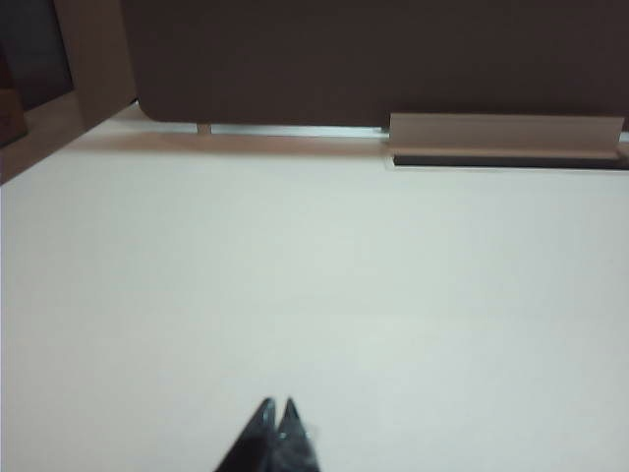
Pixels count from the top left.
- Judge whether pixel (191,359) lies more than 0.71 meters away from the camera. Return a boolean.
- False
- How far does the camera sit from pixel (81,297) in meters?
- 0.378 meters.
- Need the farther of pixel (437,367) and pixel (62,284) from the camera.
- Pixel (62,284).
